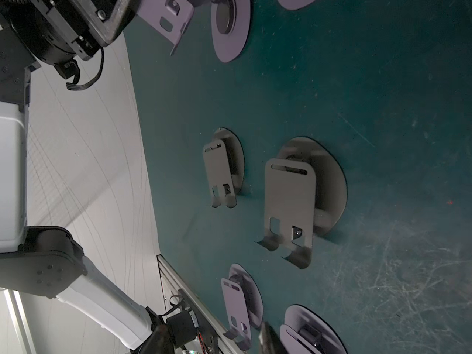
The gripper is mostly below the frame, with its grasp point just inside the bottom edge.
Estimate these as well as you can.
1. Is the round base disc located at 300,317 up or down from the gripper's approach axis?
Move the gripper down.
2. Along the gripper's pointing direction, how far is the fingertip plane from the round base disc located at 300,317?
125 mm along the approach axis.
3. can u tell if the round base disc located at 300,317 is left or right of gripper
Looks like right.
